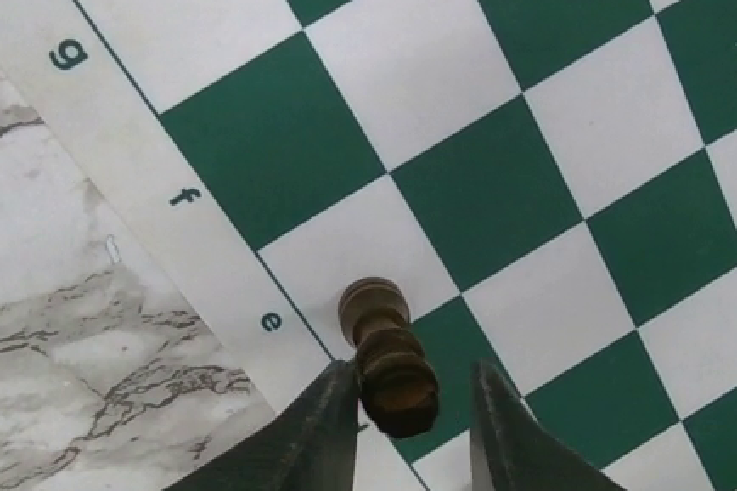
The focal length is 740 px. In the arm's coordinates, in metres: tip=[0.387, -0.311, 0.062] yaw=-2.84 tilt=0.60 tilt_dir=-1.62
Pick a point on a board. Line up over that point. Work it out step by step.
Board: at (724, 140)
Where the gripper would land: (413, 377)
Error right in the picture ~ 0.090 m
Error up in the picture ~ 0.041 m
Picture right, in the arm's axes = (cos(yaw), sin(yaw)) = (cos(-2.84), sin(-2.84)) = (-0.955, -0.297)
Picture up, in the arm's axes = (-sin(yaw), cos(yaw)) = (0.297, -0.955)
Move = error right * picture right + error up * picture up = 0.090 * (-0.955, -0.297) + 0.041 * (0.297, -0.955) = (-0.074, -0.066) m
Goal = tip + move = (0.387, -0.311) + (-0.074, -0.066) = (0.313, -0.377) m
Distance to move = sqrt((-0.074)**2 + (-0.066)**2) = 0.099 m
Lined up before the move (within 0.02 m)? 0.099 >= 0.02, so no
